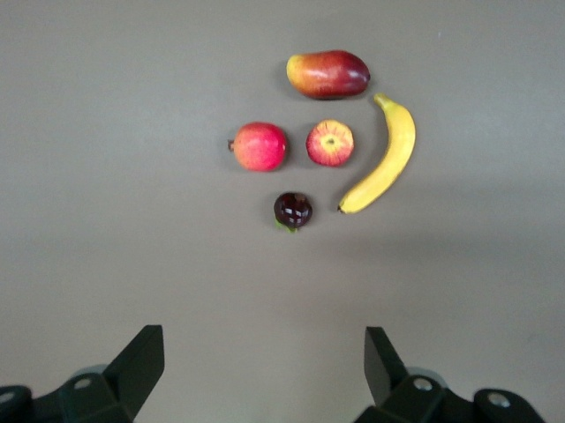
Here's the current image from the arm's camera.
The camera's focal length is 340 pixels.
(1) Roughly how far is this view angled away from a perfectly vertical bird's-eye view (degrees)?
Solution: 11
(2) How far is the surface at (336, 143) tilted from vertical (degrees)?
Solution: 86
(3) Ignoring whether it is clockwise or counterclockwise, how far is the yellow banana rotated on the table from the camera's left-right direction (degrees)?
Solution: 74
